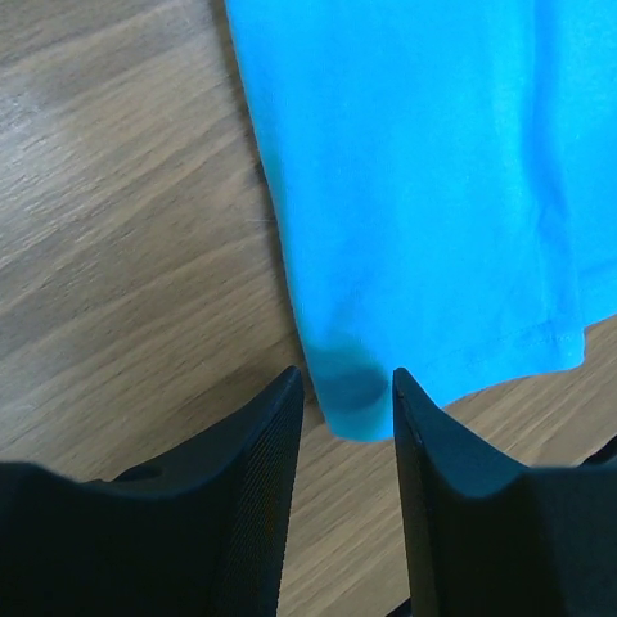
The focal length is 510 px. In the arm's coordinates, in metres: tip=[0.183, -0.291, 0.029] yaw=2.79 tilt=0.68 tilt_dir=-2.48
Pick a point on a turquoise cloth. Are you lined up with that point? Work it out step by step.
Turquoise cloth: pixel (495, 174)
Where the gripper would land if lowered straight down: (332, 365)
Gap right in the picture ≈ 0.058 m
Gap up in the picture ≈ 0.056 m
Picture right, in the arm's axes = (cos(yaw), sin(yaw)) = (cos(2.79), sin(2.79)) = (-0.939, 0.344)
Picture up, in the arm's axes = (-sin(yaw), cos(yaw)) = (-0.344, -0.939)
Move = gap right × picture right + gap up × picture up = 0.058 × (-0.939, 0.344) + 0.056 × (-0.344, -0.939) = (-0.074, -0.033) m
Goal = tip + move = (0.183, -0.291) + (-0.074, -0.033) = (0.109, -0.324) m
Distance to move = √((-0.074)² + (-0.033)²) = 0.081 m
Lined up (within 0.02 m)? 0.081 ≥ 0.02, so no
